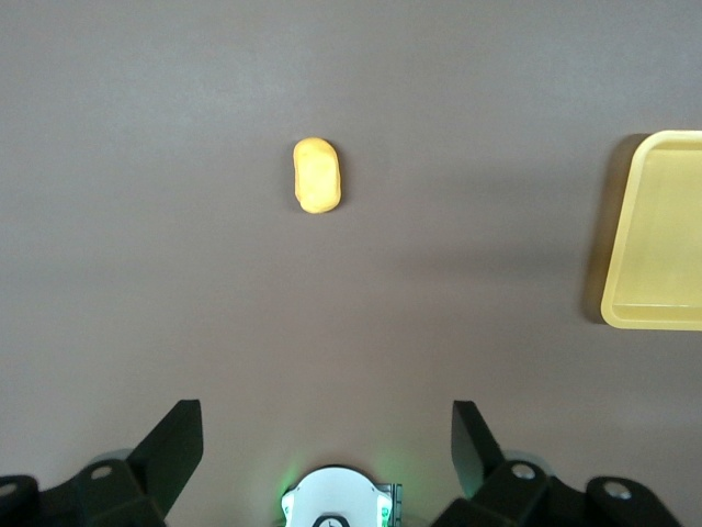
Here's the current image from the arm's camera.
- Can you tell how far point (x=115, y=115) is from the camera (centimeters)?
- 54.5 centimeters.
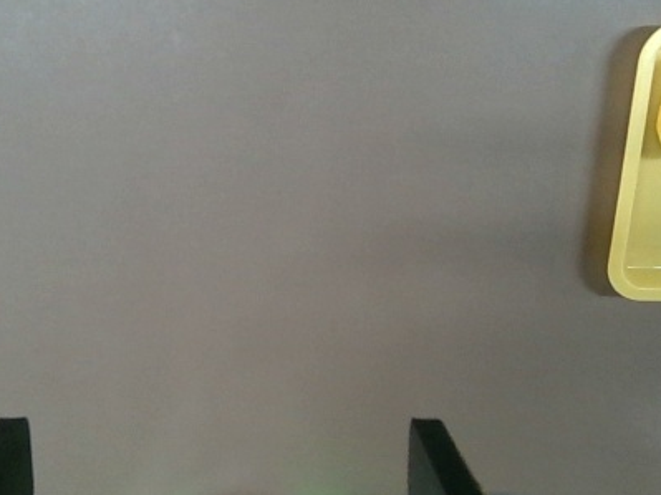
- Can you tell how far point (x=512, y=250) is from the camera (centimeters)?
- 65.4 centimeters.
